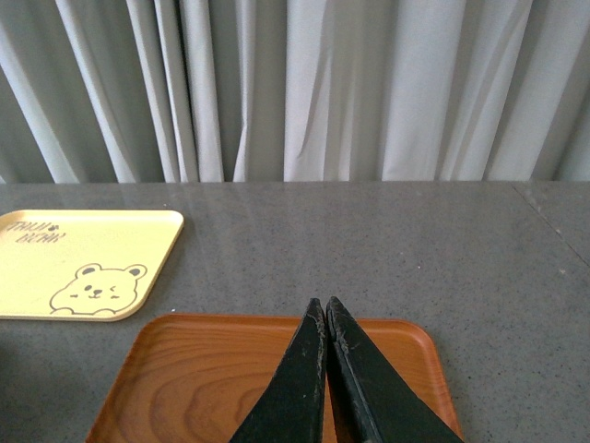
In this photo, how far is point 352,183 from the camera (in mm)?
682

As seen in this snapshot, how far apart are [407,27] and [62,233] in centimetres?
61.1

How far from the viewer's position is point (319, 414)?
0.062m

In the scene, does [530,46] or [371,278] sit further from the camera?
[530,46]

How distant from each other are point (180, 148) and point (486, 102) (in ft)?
1.726

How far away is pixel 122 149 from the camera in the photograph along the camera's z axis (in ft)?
2.208

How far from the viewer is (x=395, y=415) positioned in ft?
0.199

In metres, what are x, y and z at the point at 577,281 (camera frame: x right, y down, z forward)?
(0.353, 0.069, 0.454)

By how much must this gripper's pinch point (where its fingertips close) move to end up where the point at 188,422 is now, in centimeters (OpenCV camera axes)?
(-9.9, 14.5, 21.1)

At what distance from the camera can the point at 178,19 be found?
0.560 meters

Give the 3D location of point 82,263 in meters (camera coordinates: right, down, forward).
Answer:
(-0.290, 0.051, 0.497)

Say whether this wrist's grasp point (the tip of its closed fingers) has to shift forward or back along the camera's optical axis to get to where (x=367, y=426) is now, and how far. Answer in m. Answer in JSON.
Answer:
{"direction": "back", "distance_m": 0.038}

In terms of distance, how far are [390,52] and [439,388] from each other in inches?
19.34

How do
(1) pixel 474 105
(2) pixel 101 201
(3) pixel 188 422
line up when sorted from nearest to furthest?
(3) pixel 188 422 → (1) pixel 474 105 → (2) pixel 101 201

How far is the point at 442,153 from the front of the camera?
2.143 feet

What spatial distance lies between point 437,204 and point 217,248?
0.367 metres

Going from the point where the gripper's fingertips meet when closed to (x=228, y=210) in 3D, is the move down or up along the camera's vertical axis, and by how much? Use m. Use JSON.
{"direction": "up", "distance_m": 0.047}

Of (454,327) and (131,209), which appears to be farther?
(131,209)

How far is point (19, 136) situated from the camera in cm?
68.5

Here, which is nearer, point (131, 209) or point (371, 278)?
point (371, 278)

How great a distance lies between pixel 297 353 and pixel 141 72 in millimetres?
663

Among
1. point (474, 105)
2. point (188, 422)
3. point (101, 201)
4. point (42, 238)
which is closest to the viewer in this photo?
point (188, 422)

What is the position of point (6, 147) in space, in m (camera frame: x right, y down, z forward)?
(-0.552, -0.150, 0.696)

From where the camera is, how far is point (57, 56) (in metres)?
0.610

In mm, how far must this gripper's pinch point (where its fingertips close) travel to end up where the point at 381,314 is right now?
334

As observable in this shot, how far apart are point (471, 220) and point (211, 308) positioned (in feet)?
1.357

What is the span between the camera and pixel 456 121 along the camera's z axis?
0.619m
